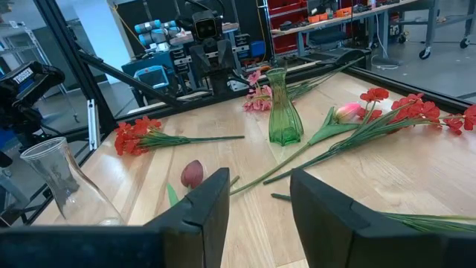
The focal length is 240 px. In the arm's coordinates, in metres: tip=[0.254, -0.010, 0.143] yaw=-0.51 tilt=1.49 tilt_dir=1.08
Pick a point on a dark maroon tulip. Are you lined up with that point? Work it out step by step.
Dark maroon tulip: at (192, 173)
Going straight down, the gripper lands: below the picture
Offset right in the picture ≈ -0.122 m
Offset up in the picture ≈ 0.226 m
Picture right, in the arm's axes = (cos(yaw), sin(yaw)) = (cos(-0.51), sin(-0.51)) = (0.873, -0.488)
Picture up, in the arm's axes = (-sin(yaw), cos(yaw)) = (0.488, 0.873)
Move = offset right × picture right + offset up × picture up = -0.122 × (0.873, -0.488) + 0.226 × (0.488, 0.873) = (0.004, 0.257) m
Target = tip + move = (0.254, -0.010) + (0.004, 0.257) = (0.258, 0.247) m
Length of the move = √(0.004² + 0.257²) = 0.257 m
Lined up (within 0.02 m)? 0.257 ≥ 0.02, so no
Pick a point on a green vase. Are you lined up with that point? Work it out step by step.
Green vase: at (286, 130)
Going straight down, the gripper lands: below the picture
Offset right in the picture ≈ 0.042 m
Offset up in the picture ≈ 0.300 m
Picture right, in the arm's axes = (cos(yaw), sin(yaw)) = (cos(-0.51), sin(-0.51)) = (0.873, -0.488)
Picture up, in the arm's axes = (-sin(yaw), cos(yaw)) = (0.488, 0.873)
Move = offset right × picture right + offset up × picture up = 0.042 × (0.873, -0.488) + 0.300 × (0.488, 0.873) = (0.183, 0.241) m
Target = tip + move = (0.254, -0.010) + (0.183, 0.241) = (0.437, 0.231) m
Length of the move = √(0.183² + 0.241²) = 0.303 m
Lined up (within 0.02 m)? 0.303 ≥ 0.02, so no
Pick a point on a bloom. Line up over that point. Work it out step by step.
Bloom: at (377, 93)
Going straight down, the gripper lands: below the picture
Offset right in the picture ≈ 0.218 m
Offset up in the picture ≈ 0.334 m
Picture right, in the arm's axes = (cos(yaw), sin(yaw)) = (cos(-0.51), sin(-0.51)) = (0.873, -0.488)
Picture up, in the arm's axes = (-sin(yaw), cos(yaw)) = (0.488, 0.873)
Move = offset right × picture right + offset up × picture up = 0.218 × (0.873, -0.488) + 0.334 × (0.488, 0.873) = (0.353, 0.185) m
Target = tip + move = (0.254, -0.010) + (0.353, 0.185) = (0.607, 0.175) m
Length of the move = √(0.353² + 0.185²) = 0.399 m
Lined up before moving (within 0.02 m)? 0.399 ≥ 0.02, so no
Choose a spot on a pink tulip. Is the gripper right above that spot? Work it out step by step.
Pink tulip: at (347, 111)
Going straight down, the gripper lands: below the picture
Offset right in the picture ≈ 0.154 m
Offset up in the picture ≈ 0.311 m
Picture right, in the arm's axes = (cos(yaw), sin(yaw)) = (cos(-0.51), sin(-0.51)) = (0.873, -0.488)
Picture up, in the arm's axes = (-sin(yaw), cos(yaw)) = (0.488, 0.873)
Move = offset right × picture right + offset up × picture up = 0.154 × (0.873, -0.488) + 0.311 × (0.488, 0.873) = (0.286, 0.196) m
Target = tip + move = (0.254, -0.010) + (0.286, 0.196) = (0.540, 0.186) m
Length of the move = √(0.286² + 0.196²) = 0.347 m
Lined up (within 0.02 m)? 0.347 ≥ 0.02, so no
